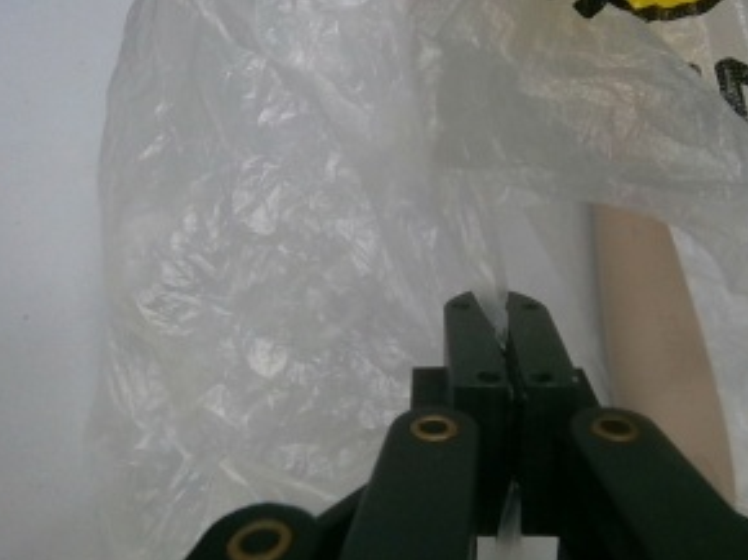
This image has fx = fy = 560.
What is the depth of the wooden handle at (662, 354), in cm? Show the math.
Actual size ≈ 2.2 cm
Edges: (609, 368), (704, 344)
Size in pixels = sqrt((704 - 609)^2 + (368 - 344)^2) = 98 px
Distance = focal length * actual size / size in pixels = 560 * 2.2 / 98 = 12.6 cm
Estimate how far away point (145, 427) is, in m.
0.101
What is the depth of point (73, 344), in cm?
13.0
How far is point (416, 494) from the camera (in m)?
0.061
